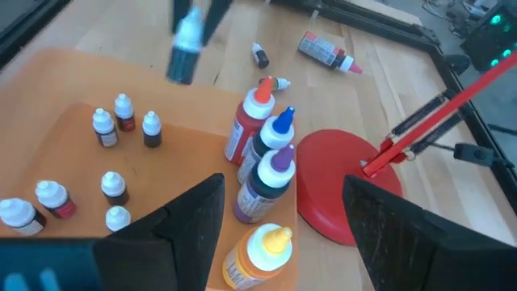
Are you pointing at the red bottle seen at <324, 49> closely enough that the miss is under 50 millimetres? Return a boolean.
False

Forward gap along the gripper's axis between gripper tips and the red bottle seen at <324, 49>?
Approx. 384 millimetres.

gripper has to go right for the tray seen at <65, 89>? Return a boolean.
False

